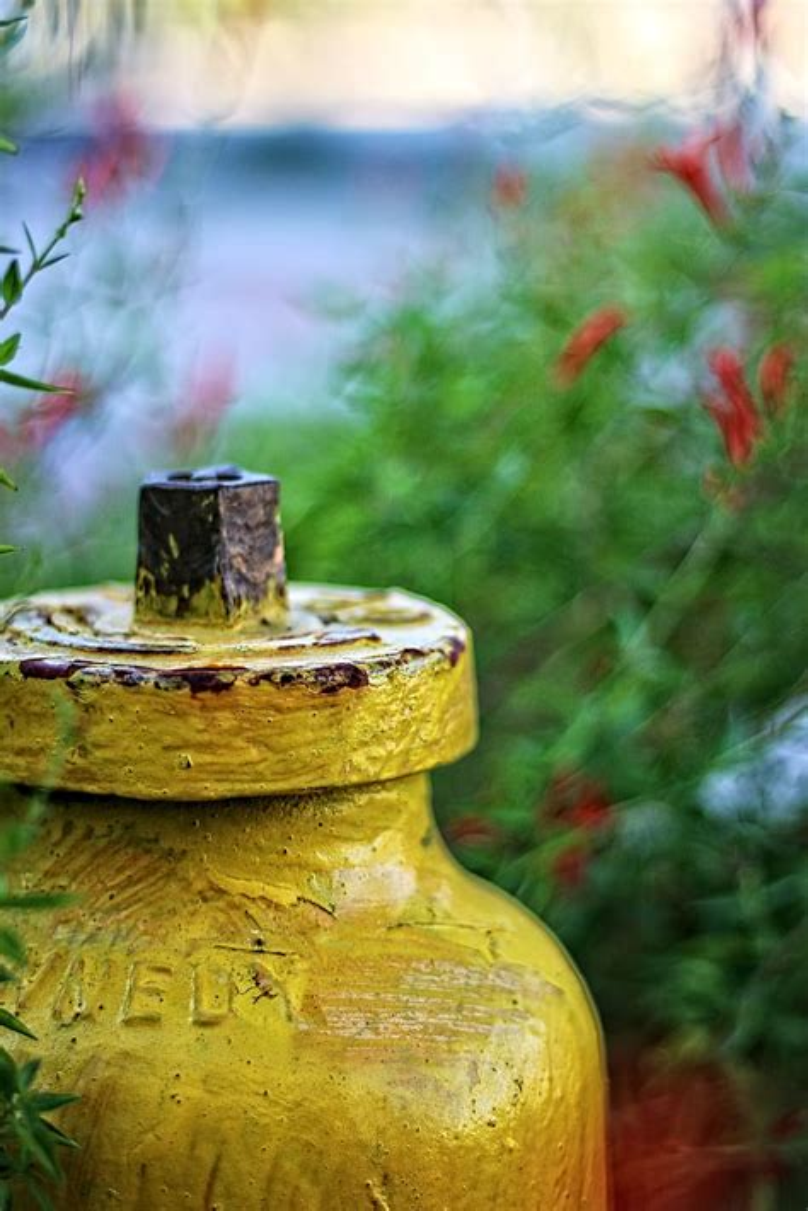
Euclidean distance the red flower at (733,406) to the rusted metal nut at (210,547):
0.264 metres.
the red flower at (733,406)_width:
0.016 metres.
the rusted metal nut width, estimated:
0.040 metres.
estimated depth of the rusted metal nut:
0.704 metres.
